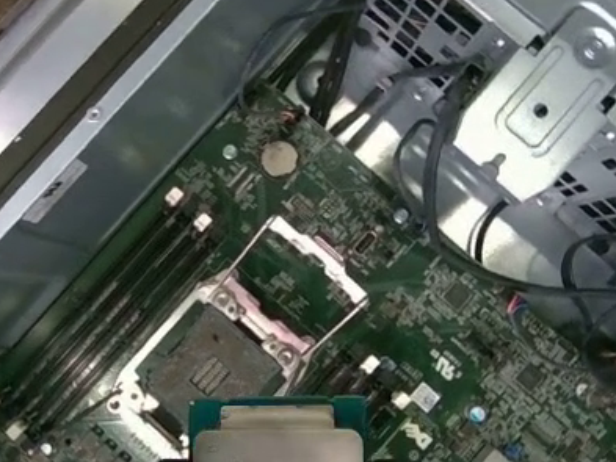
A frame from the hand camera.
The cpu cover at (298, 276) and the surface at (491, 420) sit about 5.1 inches from each other.
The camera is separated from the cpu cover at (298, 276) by 13.5 inches.
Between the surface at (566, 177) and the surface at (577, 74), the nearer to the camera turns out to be the surface at (577, 74).
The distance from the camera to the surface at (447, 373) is 13.6 inches.
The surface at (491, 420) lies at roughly 13.6 inches from the camera.
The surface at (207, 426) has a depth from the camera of 6.1 inches.
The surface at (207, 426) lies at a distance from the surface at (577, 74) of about 8.7 inches.
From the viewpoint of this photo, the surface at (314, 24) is 14.5 inches away.
